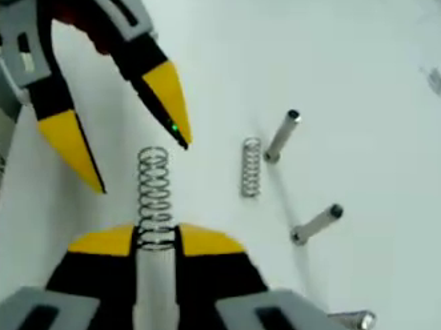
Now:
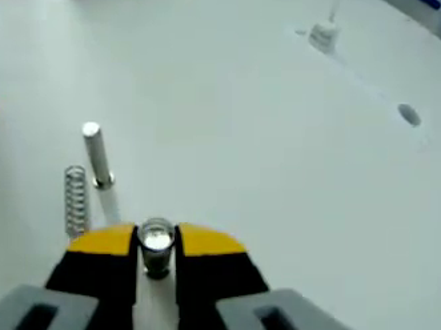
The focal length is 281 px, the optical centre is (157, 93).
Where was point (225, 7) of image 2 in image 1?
[365, 23]
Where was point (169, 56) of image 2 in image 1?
[323, 59]
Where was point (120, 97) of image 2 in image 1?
[285, 86]
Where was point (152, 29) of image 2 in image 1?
[307, 27]
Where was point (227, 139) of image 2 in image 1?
[361, 147]
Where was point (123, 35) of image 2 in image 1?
[282, 25]
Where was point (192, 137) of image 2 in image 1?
[338, 138]
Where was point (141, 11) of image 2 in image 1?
[296, 5]
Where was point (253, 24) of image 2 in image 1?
[387, 48]
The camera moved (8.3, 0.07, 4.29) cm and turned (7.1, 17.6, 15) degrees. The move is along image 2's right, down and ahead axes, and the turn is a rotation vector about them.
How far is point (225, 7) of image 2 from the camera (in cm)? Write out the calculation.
Same point in image 1: (365, 23)
Lens distortion: too large to triangulate
Depth by eye ≈ 45.8 cm
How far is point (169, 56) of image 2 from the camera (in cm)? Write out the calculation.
Same point in image 1: (323, 59)
Lens distortion: too large to triangulate
Depth by eye ≈ 33.3 cm
